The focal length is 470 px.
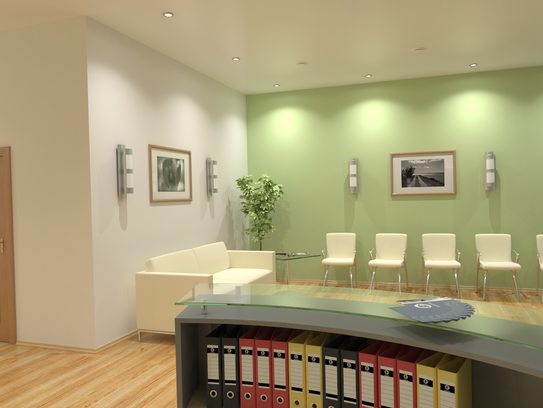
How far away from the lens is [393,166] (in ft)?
25.1

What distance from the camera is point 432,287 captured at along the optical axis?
24.6ft

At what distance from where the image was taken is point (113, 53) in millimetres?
5020

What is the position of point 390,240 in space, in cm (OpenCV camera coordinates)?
(190, 59, 750)

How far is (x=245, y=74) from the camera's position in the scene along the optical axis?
23.0ft

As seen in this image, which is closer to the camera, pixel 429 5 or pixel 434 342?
pixel 434 342

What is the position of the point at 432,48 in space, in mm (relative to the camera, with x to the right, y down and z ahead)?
(2045, -1971, 5955)

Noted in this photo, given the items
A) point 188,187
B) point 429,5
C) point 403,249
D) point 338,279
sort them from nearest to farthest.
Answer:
point 429,5 < point 188,187 < point 403,249 < point 338,279

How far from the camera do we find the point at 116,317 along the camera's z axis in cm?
501

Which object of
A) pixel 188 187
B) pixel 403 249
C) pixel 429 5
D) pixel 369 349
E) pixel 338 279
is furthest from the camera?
pixel 338 279

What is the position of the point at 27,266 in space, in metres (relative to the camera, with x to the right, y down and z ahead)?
(-2.57, 0.66, 4.97)

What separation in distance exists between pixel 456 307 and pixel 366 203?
6285mm

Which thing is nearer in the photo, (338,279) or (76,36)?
(76,36)

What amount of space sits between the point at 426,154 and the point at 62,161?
210 inches

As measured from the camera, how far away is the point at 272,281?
6.56m

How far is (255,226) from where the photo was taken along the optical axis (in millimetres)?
7905

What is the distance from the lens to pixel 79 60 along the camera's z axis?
4.67 metres

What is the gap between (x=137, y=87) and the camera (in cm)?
542

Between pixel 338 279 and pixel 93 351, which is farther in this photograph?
pixel 338 279

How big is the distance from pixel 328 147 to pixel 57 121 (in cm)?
451

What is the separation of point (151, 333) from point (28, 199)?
1969mm

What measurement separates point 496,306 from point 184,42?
4.85 metres

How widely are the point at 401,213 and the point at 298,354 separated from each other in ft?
20.5
